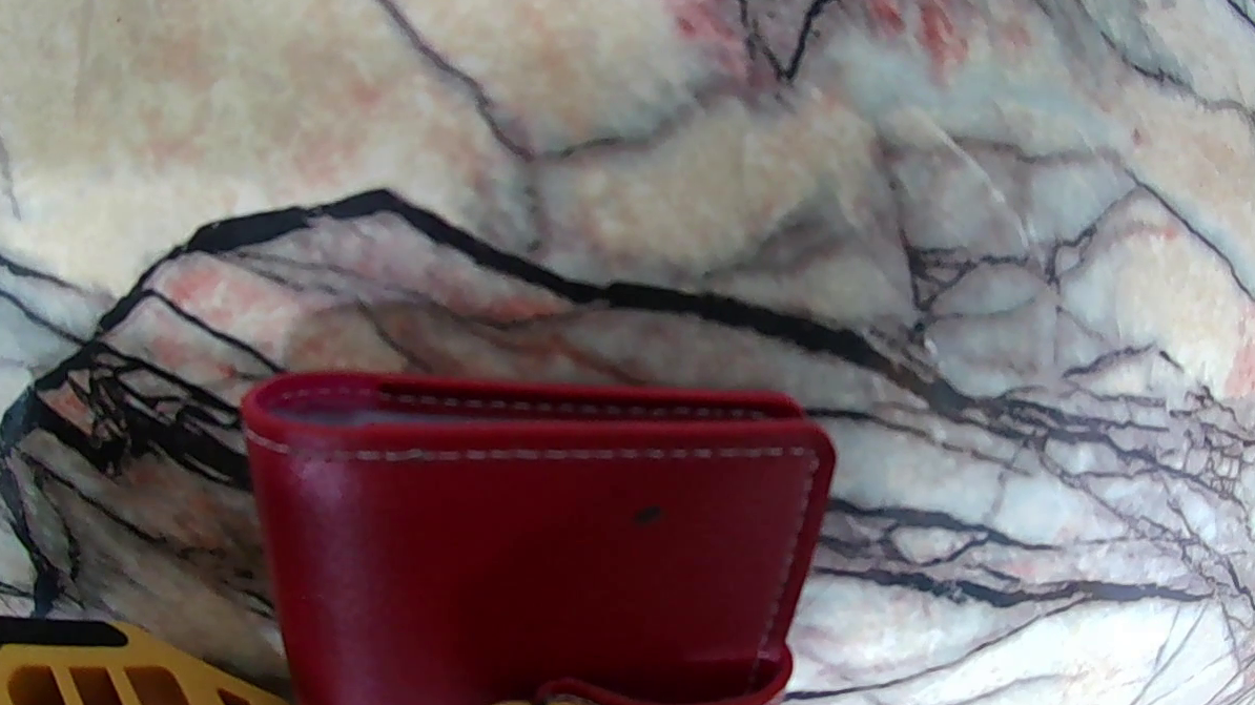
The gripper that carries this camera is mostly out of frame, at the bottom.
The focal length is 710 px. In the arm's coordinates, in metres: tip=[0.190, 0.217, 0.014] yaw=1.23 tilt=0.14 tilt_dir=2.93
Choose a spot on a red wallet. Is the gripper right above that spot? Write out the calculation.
Red wallet: pixel (471, 543)
Where the gripper would land: (560, 677)
Offset right in the picture ≈ -0.011 m
Offset up in the picture ≈ 0.024 m
Picture right, in the arm's axes = (cos(yaw), sin(yaw)) = (cos(1.23), sin(1.23)) = (0.334, 0.942)
Picture up, in the arm's axes = (-sin(yaw), cos(yaw)) = (-0.942, 0.334)
Move = offset right × picture right + offset up × picture up = -0.011 × (0.334, 0.942) + 0.024 × (-0.942, 0.334) = (-0.026, -0.002) m
Goal = tip + move = (0.190, 0.217) + (-0.026, -0.002) = (0.164, 0.215) m
Length of the move = √((-0.026)² + (-0.002)²) = 0.026 m
Lined up (within 0.02 m)? 0.026 ≥ 0.02, so no
